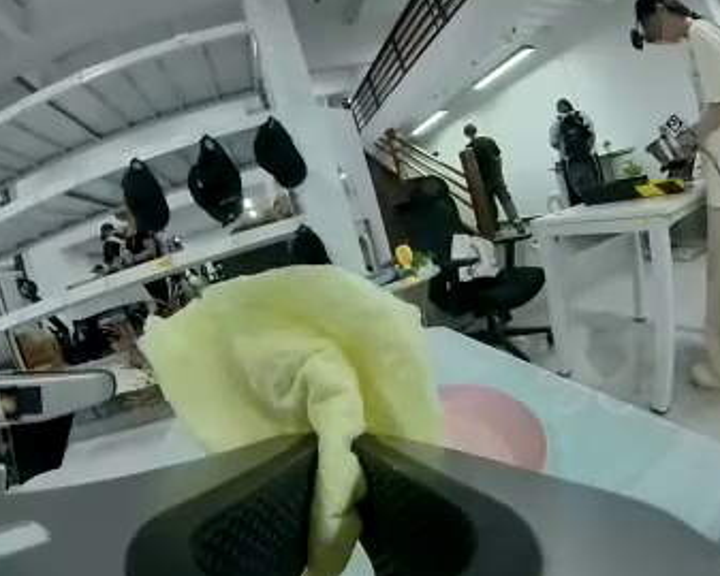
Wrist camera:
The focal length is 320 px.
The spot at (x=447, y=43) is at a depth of 3.51 meters.
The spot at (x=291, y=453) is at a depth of 0.09 meters.
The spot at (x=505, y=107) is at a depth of 4.12 meters.
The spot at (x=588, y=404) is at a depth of 0.35 meters.
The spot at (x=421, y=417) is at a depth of 0.11 meters.
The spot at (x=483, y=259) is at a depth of 1.88 meters.
